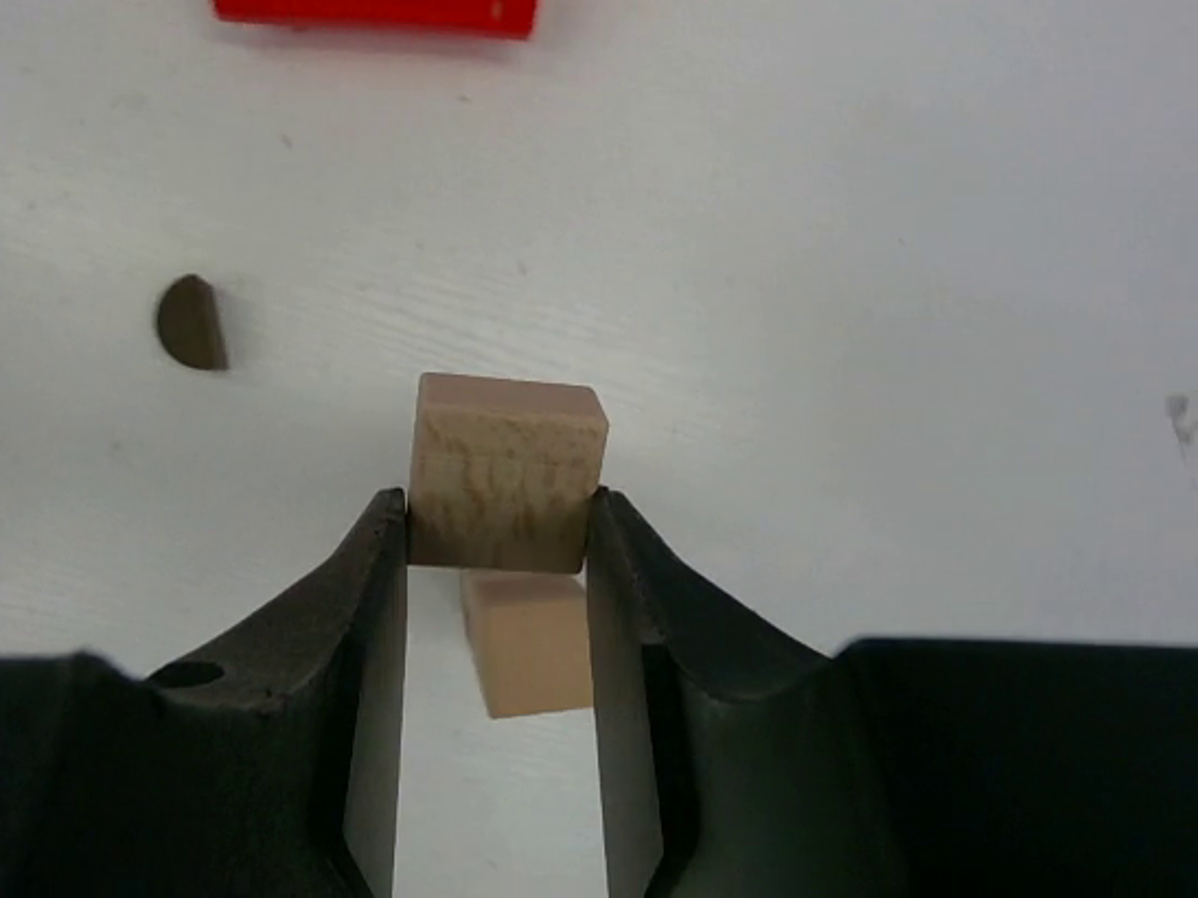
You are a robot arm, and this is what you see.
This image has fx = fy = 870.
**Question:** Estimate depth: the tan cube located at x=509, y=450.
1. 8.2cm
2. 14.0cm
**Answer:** 2. 14.0cm

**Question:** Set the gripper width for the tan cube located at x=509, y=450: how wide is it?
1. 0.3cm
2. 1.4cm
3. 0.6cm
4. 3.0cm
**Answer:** 4. 3.0cm

